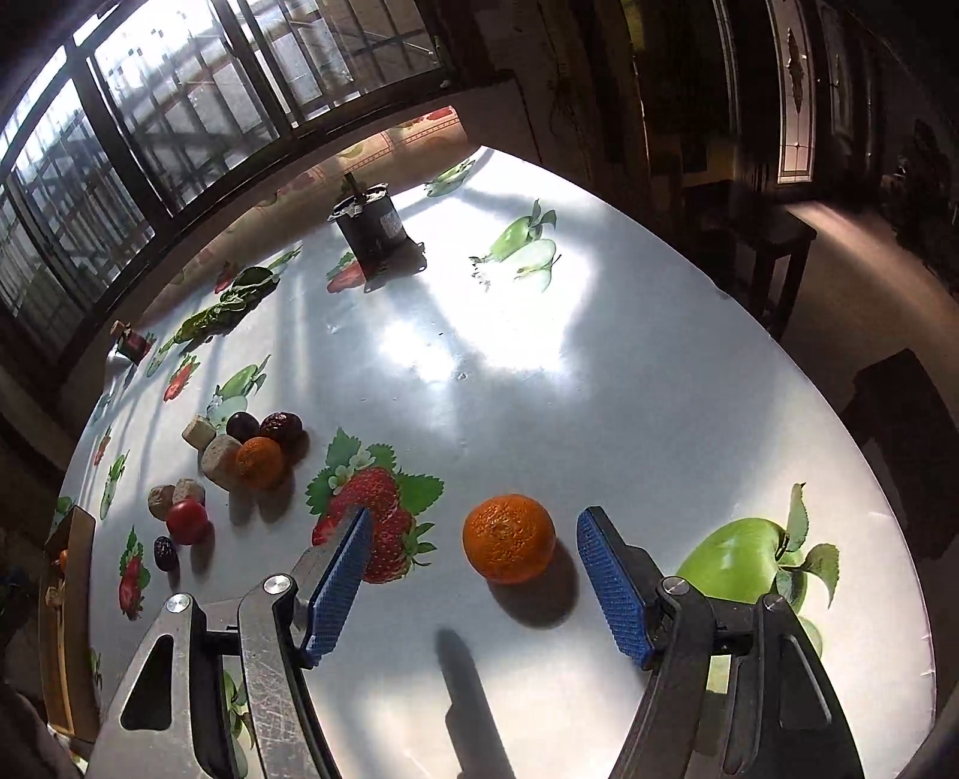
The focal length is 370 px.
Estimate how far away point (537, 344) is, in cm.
19.4
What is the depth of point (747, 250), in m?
0.707
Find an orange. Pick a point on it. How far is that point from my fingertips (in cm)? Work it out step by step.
Where the fingertips would meet: at (476, 515), depth ≈ 12.9 cm
Orange: at (507, 534), depth ≈ 11.7 cm
Ahead = object depth − fingertip depth = 11.7 − 12.9 = -1.2 cm
Right of the fingertips ≈ 1.0 cm
Down from the fingertips ≈ 0.3 cm
Total distance = √(ahead² + right² + down²) = √((-1.2)² + 1.0² + 0.3²) = 1.6 cm
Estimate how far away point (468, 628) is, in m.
0.124
